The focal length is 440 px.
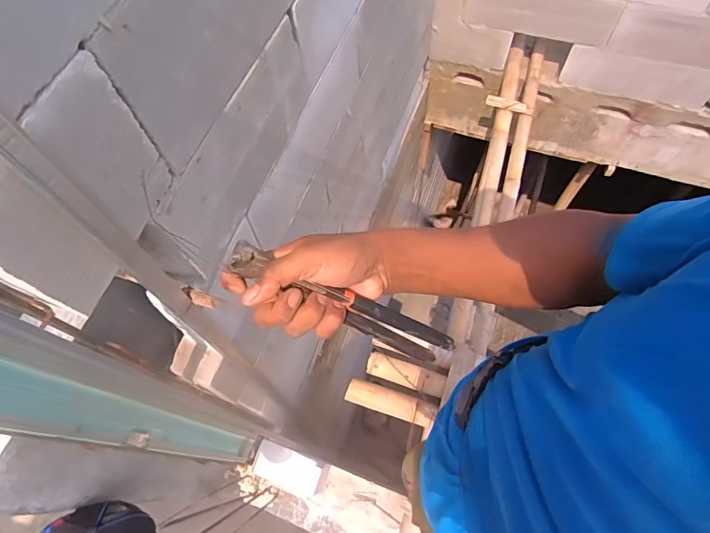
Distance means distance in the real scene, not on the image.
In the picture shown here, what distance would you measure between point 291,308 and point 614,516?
268mm

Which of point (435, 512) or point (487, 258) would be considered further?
point (435, 512)

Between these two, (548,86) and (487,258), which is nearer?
(487,258)

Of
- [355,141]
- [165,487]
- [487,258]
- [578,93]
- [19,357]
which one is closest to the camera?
[19,357]

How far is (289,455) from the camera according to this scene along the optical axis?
1.360 metres

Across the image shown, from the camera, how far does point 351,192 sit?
1552 millimetres

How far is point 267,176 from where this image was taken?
0.865 m

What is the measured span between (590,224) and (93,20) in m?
0.523

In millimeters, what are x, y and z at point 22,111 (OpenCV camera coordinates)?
(-283, -132, 374)

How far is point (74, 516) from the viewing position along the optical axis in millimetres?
773

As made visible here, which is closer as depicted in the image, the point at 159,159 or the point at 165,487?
the point at 159,159

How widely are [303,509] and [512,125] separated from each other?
1969mm

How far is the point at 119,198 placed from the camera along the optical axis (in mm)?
500

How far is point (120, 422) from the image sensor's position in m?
0.478

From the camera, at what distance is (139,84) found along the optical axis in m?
0.484

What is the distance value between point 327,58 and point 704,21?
1590 mm

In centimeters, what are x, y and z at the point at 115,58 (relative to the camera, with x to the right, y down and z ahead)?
(-24.3, -21.1, 44.6)

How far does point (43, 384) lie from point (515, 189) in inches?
73.52

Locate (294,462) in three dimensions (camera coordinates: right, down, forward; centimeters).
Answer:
(-18.9, 61.2, 136.5)

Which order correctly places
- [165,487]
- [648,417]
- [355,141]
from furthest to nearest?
1. [355,141]
2. [165,487]
3. [648,417]

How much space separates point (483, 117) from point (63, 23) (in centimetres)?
250.8

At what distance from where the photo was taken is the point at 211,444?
2.347 feet

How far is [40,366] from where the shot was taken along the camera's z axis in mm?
350
